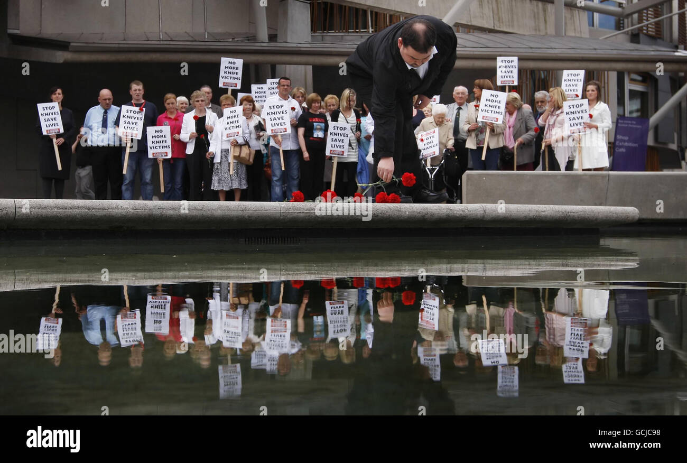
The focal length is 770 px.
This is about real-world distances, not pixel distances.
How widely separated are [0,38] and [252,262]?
40.1 ft

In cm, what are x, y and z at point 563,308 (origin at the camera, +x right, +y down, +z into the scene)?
(113, 40, 399)

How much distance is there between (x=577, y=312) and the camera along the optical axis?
3.90 meters

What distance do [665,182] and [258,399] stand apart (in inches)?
361

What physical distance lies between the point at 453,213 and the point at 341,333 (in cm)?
456

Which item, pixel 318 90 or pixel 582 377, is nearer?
pixel 582 377

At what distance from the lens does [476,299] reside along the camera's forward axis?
4.33 meters

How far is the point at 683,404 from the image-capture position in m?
2.38

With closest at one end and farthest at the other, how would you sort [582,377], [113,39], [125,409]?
[125,409]
[582,377]
[113,39]

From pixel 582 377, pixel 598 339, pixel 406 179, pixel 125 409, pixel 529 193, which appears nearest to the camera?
pixel 125 409

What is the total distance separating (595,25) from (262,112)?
2051cm

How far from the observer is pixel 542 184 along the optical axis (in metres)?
9.63

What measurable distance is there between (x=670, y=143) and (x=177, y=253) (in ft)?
88.0

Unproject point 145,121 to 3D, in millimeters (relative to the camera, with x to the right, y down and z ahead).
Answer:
(-2782, -1541, 10883)

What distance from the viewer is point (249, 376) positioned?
8.66 ft

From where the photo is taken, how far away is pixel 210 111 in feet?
36.7

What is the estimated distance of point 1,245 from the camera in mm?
6832

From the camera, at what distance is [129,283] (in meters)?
4.81

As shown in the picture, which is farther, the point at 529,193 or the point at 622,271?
the point at 529,193

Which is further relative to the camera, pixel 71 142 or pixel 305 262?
pixel 71 142

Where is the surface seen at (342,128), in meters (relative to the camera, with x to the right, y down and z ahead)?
(-0.02, -1.42, 10.69)

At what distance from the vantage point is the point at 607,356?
2980 mm
